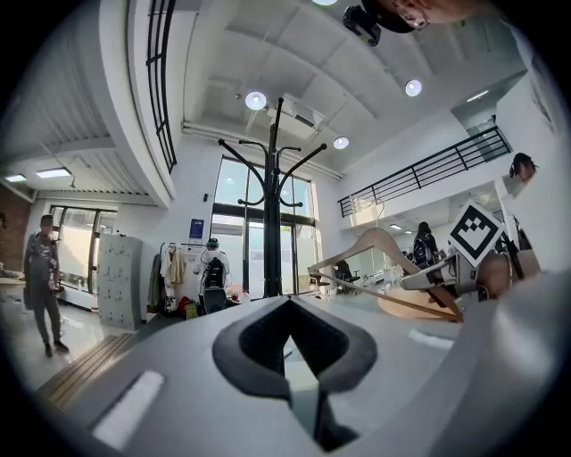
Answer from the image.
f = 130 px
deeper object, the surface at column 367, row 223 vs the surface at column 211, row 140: the surface at column 367, row 223
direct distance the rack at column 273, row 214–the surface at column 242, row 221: 311 cm
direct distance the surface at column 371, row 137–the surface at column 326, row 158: 191 cm
